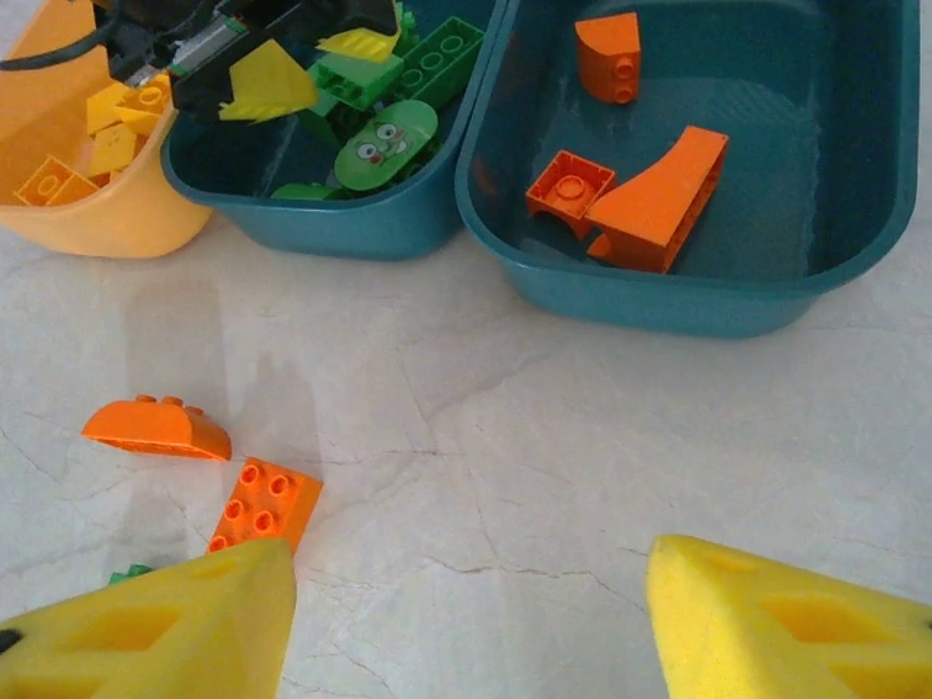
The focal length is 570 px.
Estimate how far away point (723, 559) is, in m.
0.08
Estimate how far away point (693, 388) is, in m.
0.25
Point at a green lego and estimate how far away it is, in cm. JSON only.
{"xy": [441, 61], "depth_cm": 32.5}
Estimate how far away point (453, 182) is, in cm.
25.7
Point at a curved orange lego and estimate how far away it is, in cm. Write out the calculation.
Location: (169, 428)
Endpoints: (89, 419), (224, 430)
Size in pixels = sqrt((224 - 89)**2 + (430 - 419)**2) = 135 px
True size ~ 6.3 cm
Depth = focal length * true size / size in pixels = 570 * 6.3 / 135 = 26.6 cm
